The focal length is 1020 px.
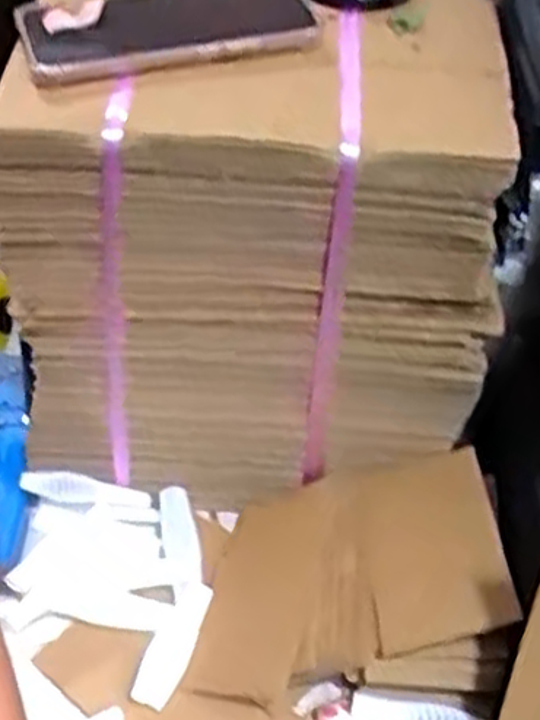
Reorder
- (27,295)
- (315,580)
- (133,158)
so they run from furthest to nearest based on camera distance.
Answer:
(315,580) > (27,295) > (133,158)

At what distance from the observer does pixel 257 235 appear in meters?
0.599

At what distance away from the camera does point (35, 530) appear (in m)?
0.704

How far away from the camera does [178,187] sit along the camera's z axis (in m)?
0.562

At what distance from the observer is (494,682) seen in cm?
60.8

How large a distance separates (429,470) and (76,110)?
0.330m

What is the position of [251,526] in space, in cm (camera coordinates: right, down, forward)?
(-1.3, 12.2, 73.9)

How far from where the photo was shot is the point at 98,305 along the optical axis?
605 millimetres

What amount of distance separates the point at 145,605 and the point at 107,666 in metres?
0.048

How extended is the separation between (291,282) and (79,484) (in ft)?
0.736

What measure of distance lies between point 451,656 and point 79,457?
0.943 ft

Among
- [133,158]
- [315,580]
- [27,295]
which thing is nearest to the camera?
[133,158]

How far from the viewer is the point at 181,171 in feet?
1.824

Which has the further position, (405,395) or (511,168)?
(405,395)

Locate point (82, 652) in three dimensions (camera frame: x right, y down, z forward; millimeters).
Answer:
(-123, 192, 649)

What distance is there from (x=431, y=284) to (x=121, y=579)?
0.281 metres

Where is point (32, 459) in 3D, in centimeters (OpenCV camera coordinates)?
(-16.9, 7.0, 71.5)

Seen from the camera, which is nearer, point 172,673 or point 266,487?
point 172,673

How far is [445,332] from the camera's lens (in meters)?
0.657

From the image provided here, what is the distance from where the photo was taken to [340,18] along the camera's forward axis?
61.8 centimetres

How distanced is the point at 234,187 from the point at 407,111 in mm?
135

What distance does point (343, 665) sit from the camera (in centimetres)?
61.9

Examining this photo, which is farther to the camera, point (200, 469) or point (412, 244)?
point (200, 469)
